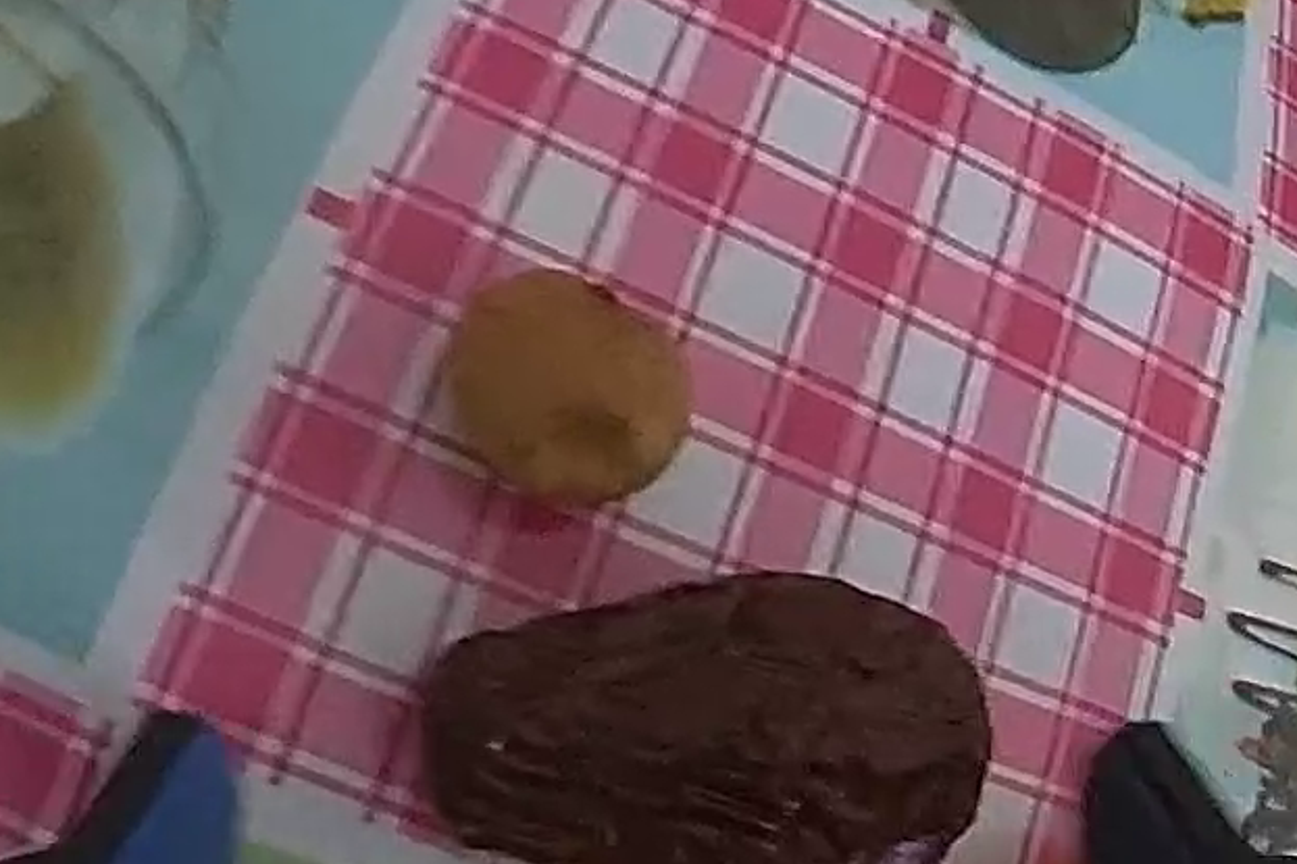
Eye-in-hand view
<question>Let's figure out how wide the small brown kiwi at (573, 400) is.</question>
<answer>1.0 in</answer>
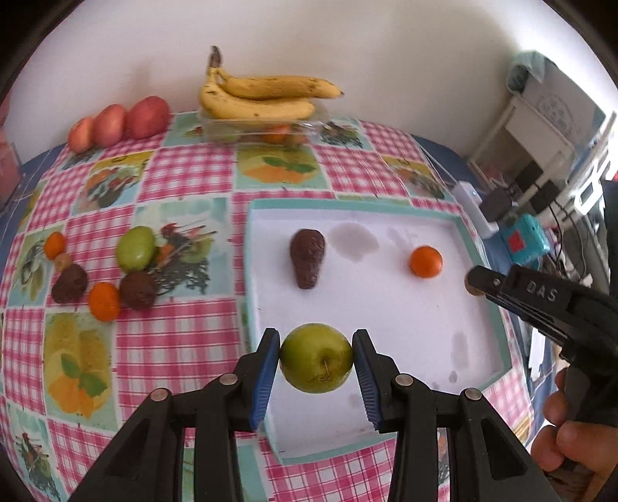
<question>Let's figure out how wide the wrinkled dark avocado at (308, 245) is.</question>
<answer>1.1 in</answer>
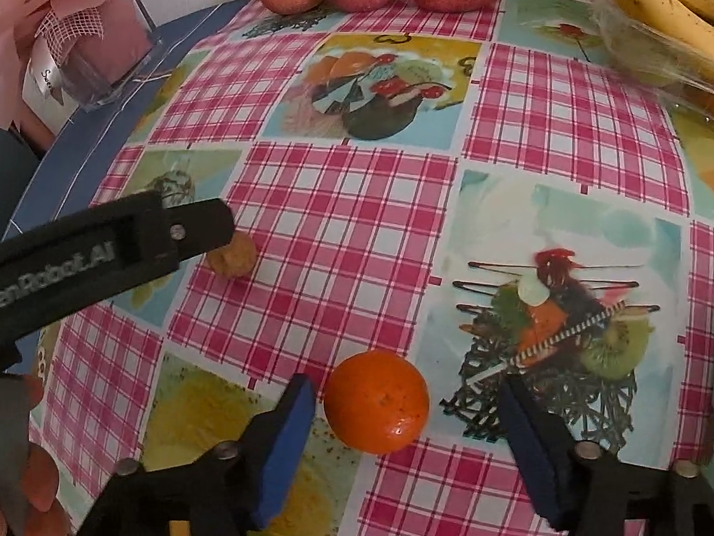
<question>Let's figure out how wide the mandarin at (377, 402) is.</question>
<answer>1.4 in</answer>
